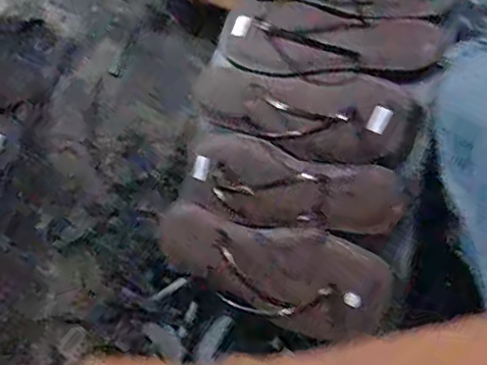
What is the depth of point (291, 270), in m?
0.554
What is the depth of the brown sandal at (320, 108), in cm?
56.6
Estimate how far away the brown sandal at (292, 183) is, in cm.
56.1
